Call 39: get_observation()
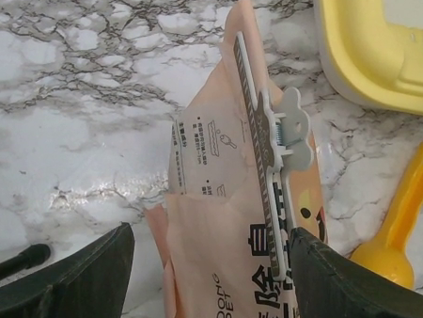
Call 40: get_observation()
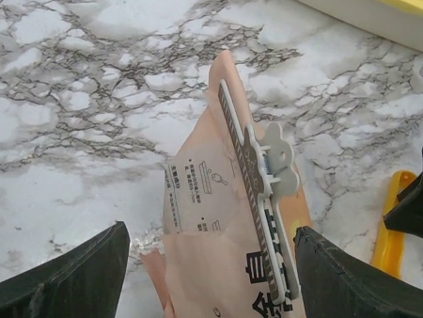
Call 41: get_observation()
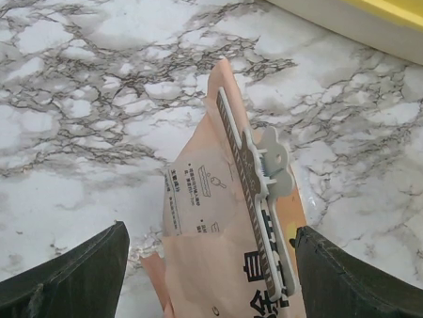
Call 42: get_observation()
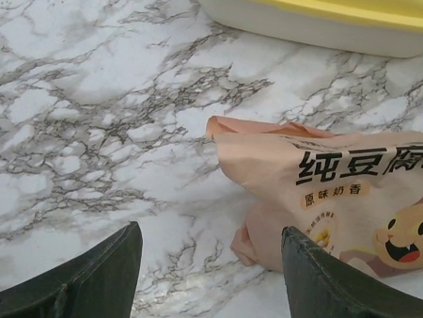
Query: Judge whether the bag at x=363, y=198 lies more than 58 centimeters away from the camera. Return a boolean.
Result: False
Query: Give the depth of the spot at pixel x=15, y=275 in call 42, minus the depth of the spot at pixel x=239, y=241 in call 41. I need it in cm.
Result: 13.8 centimeters.
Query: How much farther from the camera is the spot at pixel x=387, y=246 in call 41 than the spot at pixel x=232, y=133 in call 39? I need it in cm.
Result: 14.1 centimeters.
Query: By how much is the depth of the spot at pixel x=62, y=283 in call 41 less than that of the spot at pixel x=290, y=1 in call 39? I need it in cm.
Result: 30.3 centimeters.
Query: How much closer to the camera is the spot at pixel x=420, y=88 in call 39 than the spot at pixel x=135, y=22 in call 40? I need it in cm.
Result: 13.7 centimeters.
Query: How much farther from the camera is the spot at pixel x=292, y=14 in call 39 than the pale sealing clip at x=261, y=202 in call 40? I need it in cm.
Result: 18.5 centimeters.
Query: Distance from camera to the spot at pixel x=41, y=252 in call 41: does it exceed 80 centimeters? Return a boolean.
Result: False
